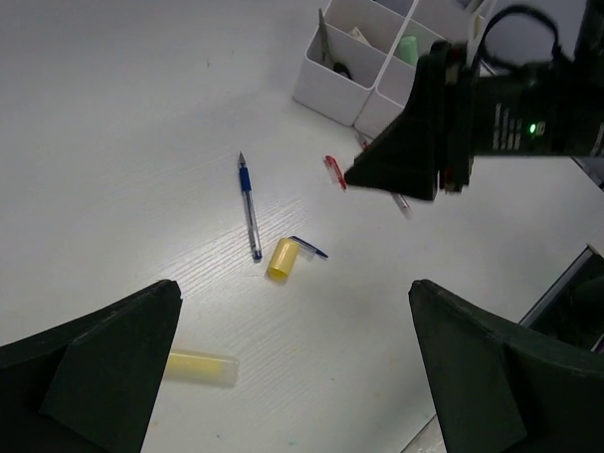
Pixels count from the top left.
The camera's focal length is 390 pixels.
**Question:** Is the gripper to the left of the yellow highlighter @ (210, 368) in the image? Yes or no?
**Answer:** No.

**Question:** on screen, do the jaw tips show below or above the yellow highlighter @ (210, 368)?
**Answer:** Above.

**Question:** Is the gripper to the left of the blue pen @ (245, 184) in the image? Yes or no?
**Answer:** No.

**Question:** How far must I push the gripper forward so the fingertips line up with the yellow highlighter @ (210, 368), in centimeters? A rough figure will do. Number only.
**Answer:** 5

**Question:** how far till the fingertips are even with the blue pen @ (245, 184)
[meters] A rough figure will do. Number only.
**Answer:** 0.25

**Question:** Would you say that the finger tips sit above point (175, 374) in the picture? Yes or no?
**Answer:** Yes.

